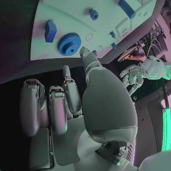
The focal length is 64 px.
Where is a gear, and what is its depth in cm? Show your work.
Pixel: (69, 44)
Edges: (60, 53), (78, 35)
Size in the image = √((78 − 60)² + (53 − 35)²) = 25 px
True size ≈ 5.6 cm
Depth = focal length × true size ÷ size in the image = 64 × 5.6 ÷ 25 = 14.3 cm
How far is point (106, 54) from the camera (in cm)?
43.3
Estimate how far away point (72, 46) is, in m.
0.141
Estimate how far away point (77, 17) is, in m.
0.090
